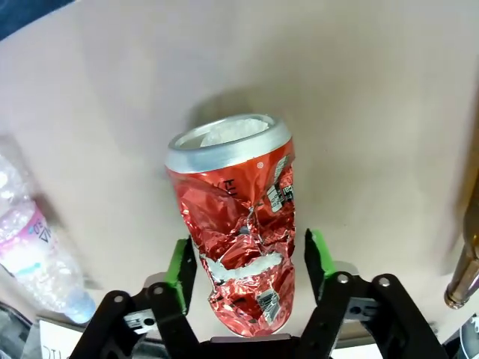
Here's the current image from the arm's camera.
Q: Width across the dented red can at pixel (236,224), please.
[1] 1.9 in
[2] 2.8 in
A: 1
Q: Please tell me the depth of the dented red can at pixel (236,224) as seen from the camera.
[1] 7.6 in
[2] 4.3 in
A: 2
